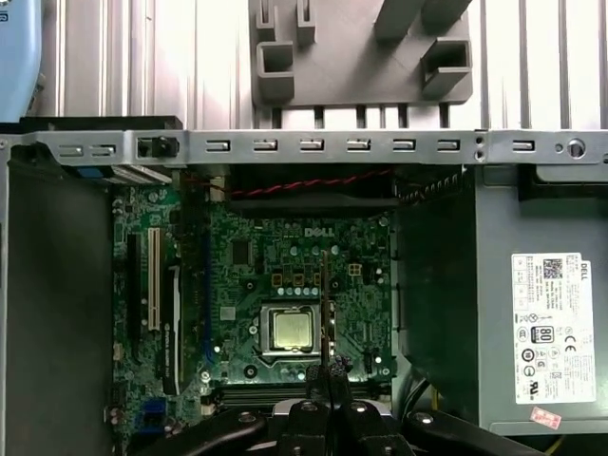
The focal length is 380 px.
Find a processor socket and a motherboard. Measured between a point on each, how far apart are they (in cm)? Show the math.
Processor socket: at (290, 325), depth ≈ 32.6 cm
Motherboard: at (220, 290), depth ≈ 33.1 cm
Offset in the image plane ≈ 6.8 cm
Depth offset = 33.1 − 32.6 = 0.5 cm
Straight-line distance = √(offset in the image plane² + depth offset²) = √(6.8² + 0.5²) = 6.8 cm
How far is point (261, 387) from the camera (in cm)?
32.9
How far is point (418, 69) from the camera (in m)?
0.349
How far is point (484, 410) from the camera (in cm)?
19.2
